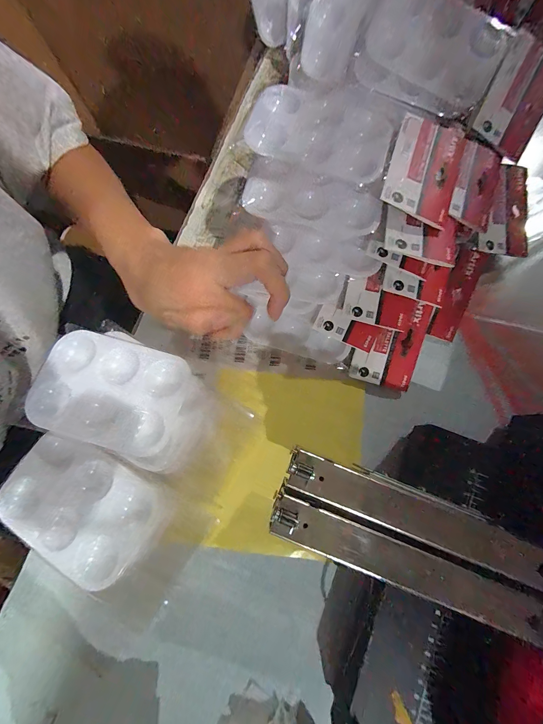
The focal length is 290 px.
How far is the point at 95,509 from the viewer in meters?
0.244

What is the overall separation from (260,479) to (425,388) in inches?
7.93

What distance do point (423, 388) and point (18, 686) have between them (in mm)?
481

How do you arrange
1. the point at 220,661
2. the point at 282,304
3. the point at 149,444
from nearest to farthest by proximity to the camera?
the point at 282,304, the point at 149,444, the point at 220,661

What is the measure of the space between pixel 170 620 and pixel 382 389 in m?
0.305

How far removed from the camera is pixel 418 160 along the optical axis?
10.00 inches

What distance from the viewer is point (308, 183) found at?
0.257m

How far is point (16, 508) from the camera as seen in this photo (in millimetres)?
246

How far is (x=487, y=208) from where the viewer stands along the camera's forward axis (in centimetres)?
27.8

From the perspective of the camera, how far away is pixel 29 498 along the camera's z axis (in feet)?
0.816

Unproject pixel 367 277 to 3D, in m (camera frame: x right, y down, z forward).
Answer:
(0.095, -0.082, 0.279)

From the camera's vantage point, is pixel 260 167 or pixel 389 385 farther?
pixel 389 385

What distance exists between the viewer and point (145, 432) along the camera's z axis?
9.34 inches

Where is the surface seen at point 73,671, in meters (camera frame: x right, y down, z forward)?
(-0.182, 0.287, 0.272)

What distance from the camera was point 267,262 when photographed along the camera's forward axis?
199 millimetres

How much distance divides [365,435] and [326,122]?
30.2cm

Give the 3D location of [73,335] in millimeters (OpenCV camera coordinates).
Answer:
(-171, -23, 263)

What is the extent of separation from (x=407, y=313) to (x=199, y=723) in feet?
1.377

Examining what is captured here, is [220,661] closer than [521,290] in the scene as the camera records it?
Yes

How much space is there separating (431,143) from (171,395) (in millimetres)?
321

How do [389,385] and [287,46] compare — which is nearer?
[389,385]

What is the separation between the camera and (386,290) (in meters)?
0.277

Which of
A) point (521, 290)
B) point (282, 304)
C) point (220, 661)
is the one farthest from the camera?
point (521, 290)
